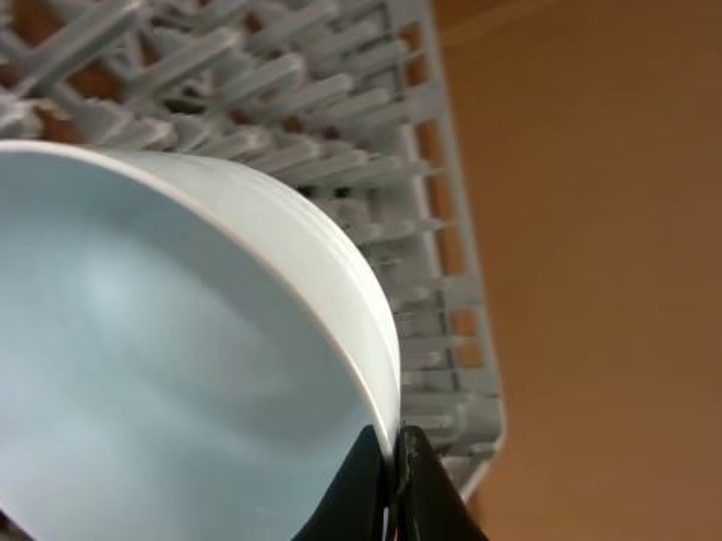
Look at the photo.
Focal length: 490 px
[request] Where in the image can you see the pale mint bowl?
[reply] <110, 346>
